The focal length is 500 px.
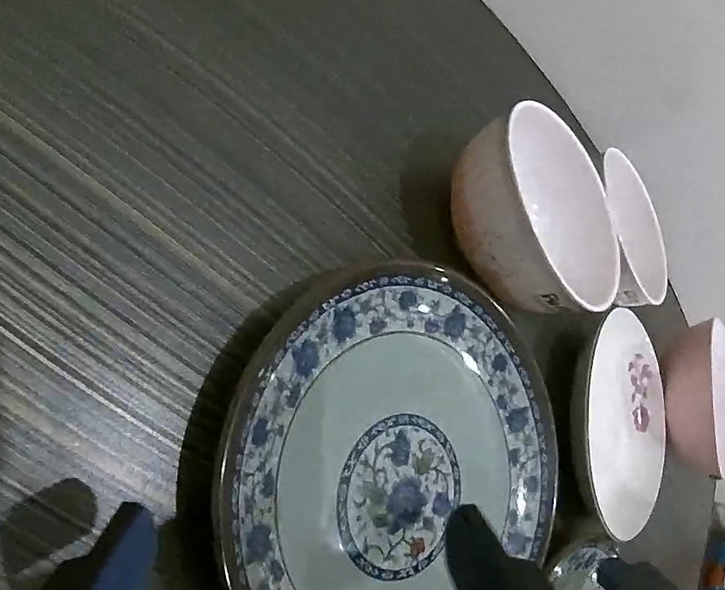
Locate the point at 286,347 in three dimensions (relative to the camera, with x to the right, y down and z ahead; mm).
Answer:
(-26, 18, 176)

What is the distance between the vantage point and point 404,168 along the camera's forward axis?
0.274 meters

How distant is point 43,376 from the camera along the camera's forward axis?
13.8 cm

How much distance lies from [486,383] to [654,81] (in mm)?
367

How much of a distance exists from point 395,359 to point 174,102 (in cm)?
14.6

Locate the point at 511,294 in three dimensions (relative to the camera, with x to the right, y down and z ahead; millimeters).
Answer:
(80, -2, 266)

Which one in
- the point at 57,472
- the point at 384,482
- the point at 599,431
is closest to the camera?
the point at 57,472

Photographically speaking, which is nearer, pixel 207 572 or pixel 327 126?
pixel 207 572

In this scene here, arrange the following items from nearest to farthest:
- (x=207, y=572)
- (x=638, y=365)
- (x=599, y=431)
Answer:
(x=207, y=572) → (x=599, y=431) → (x=638, y=365)

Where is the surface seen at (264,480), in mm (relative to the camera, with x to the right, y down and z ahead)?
(-34, 65, 167)

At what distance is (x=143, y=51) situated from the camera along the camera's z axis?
7.46 inches

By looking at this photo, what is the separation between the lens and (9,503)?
0.392ft

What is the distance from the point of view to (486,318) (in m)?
0.254

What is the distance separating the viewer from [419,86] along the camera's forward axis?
30.8 cm

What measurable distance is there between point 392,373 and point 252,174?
0.105 m

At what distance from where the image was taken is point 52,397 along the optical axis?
5.43 inches

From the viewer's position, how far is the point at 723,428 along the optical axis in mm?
439

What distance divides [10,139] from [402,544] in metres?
0.231

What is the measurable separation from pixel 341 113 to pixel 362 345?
124 mm

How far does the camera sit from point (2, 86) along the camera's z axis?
0.146 m

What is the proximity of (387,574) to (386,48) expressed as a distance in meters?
0.296

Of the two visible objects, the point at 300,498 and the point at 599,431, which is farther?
the point at 599,431

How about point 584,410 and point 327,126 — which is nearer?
point 327,126
